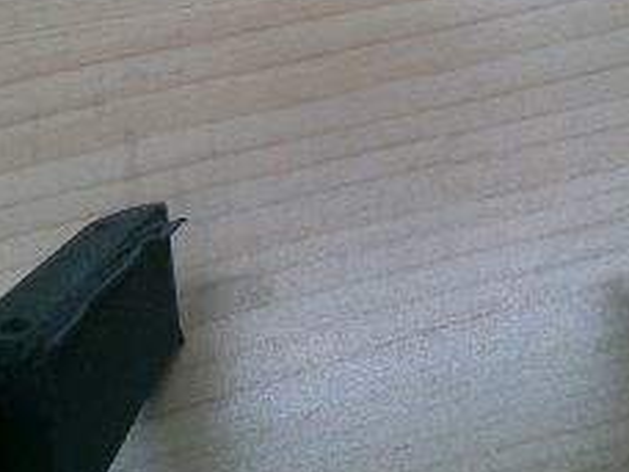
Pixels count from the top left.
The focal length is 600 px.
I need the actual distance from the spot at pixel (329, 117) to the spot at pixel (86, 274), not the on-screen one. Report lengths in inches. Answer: ~2.6in
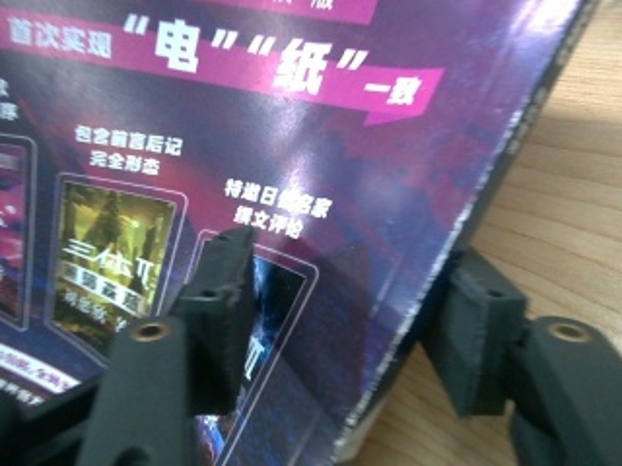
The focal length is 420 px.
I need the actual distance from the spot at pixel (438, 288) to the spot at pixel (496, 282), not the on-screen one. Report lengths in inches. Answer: ~0.5in
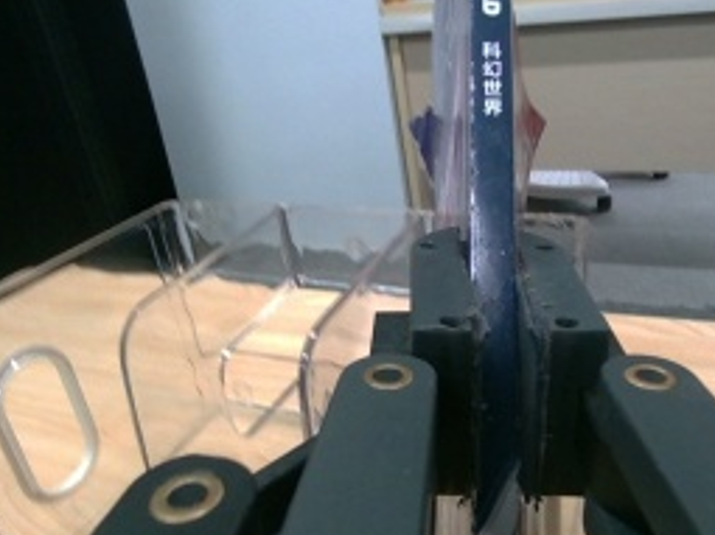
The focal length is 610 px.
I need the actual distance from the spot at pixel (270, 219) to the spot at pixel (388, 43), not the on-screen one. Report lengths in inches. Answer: ~48.2in
